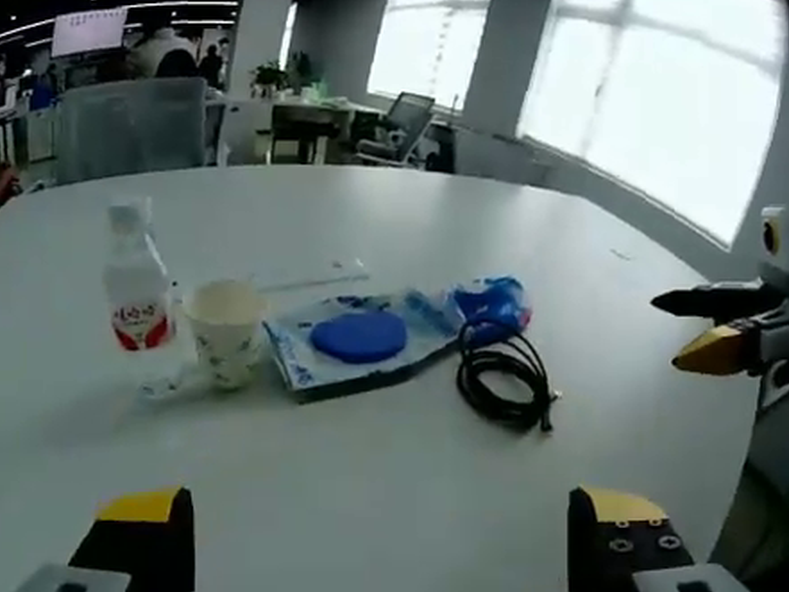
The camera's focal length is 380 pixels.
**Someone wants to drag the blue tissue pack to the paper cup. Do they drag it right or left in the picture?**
left

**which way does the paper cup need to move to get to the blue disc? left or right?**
right

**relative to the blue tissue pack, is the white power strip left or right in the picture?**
left

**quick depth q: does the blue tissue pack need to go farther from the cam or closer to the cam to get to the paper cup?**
closer

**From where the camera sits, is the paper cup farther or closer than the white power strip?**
closer

